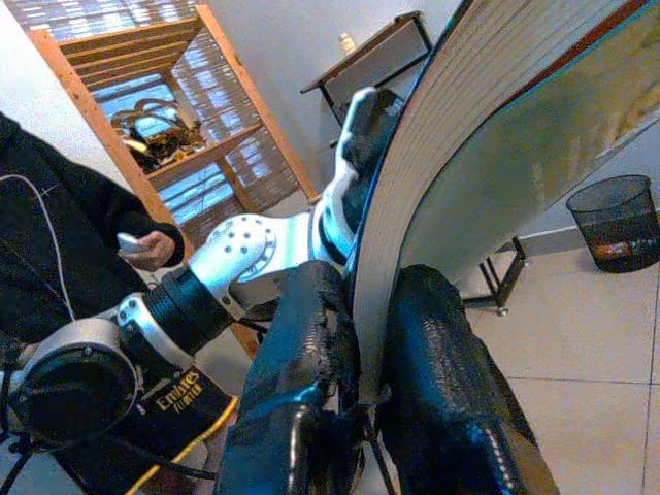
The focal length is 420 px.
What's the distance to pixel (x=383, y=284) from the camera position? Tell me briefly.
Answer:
Roughly 7 centimeters.
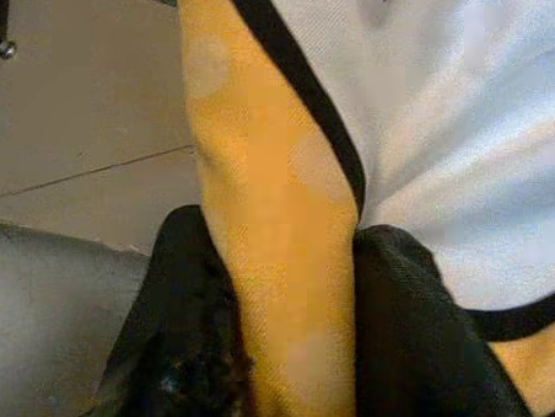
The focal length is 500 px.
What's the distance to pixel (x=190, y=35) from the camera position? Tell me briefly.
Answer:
Roughly 8 centimeters.
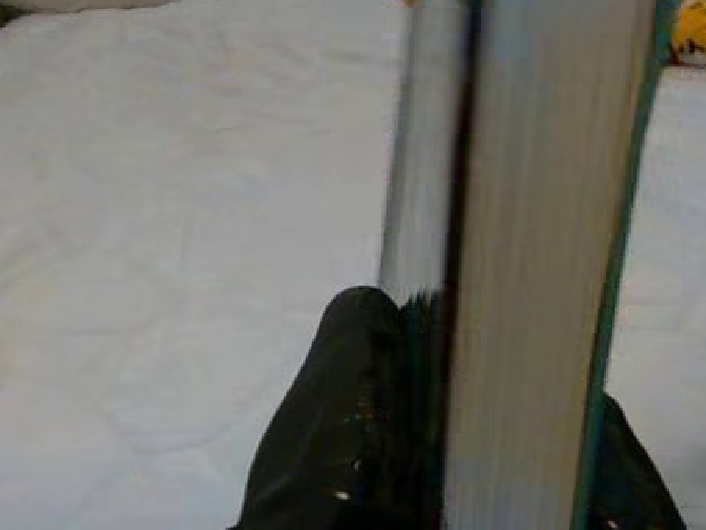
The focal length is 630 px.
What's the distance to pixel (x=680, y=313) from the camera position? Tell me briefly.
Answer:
Roughly 40 centimeters.
